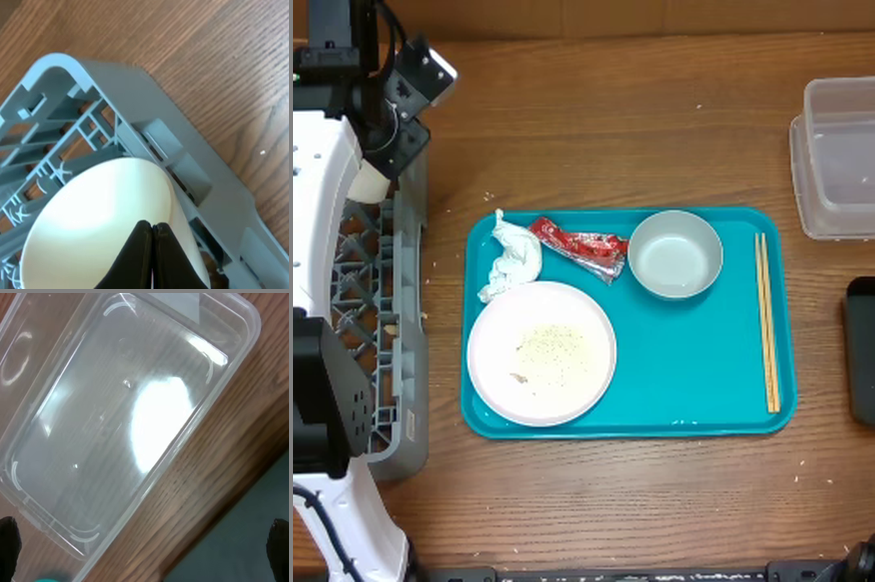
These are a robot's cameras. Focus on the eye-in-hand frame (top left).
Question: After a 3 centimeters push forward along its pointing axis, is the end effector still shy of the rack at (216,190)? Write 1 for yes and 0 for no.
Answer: 1

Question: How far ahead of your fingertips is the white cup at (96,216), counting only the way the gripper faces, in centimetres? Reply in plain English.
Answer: Measured along the approach axis, the fingertips are short of the white cup at (96,216) by 5 centimeters.

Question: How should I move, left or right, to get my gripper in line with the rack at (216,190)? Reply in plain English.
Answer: Relative to my fingers, the rack at (216,190) is on my right.

